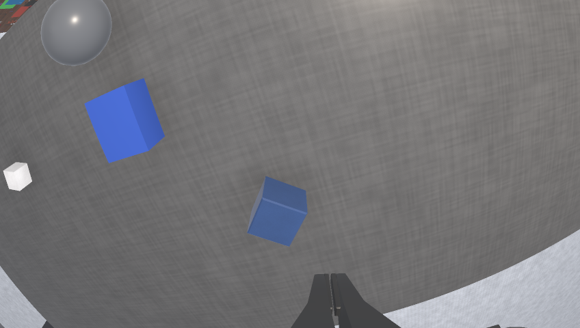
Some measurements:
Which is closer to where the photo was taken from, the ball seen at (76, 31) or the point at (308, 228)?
ball seen at (76, 31)

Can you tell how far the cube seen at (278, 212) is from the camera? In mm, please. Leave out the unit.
251

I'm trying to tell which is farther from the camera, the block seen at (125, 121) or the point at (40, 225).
point at (40, 225)

